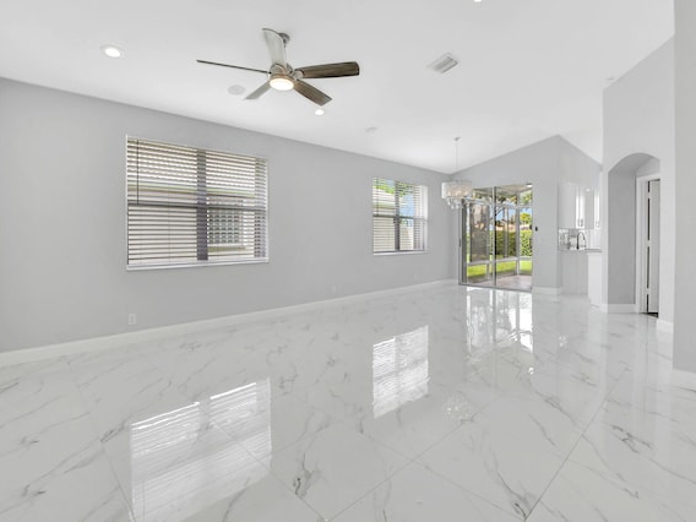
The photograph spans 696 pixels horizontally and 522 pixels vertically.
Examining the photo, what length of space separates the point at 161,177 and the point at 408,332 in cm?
371

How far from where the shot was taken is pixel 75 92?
3.84 m

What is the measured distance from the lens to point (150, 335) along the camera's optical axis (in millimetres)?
4307

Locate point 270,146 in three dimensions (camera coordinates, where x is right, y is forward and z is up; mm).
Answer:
(-1181, 5346, 1763)

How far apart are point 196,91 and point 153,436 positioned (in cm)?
353

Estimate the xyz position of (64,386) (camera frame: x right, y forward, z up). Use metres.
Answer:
(-2.37, 3.00, -1.05)

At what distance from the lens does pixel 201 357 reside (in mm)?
3637

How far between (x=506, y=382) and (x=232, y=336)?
3.19 meters

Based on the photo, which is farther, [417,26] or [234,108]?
[234,108]

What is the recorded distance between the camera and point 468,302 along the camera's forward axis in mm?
6425

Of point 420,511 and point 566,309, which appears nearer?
point 420,511

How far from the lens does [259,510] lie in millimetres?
1532

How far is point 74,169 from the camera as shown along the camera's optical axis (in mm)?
3853

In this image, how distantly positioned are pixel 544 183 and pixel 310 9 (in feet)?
20.2

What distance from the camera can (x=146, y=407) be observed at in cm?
258

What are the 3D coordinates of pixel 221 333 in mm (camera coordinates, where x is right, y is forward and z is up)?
(-1617, 4499, -938)

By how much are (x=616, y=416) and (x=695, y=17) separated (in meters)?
3.00

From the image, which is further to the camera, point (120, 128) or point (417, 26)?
point (120, 128)

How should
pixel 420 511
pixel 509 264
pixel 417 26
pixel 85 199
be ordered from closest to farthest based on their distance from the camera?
pixel 420 511
pixel 417 26
pixel 85 199
pixel 509 264

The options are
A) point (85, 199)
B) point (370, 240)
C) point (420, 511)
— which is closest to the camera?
point (420, 511)

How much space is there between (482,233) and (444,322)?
4736 mm

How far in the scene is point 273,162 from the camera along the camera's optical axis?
17.7ft

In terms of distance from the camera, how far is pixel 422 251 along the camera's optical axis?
26.1ft
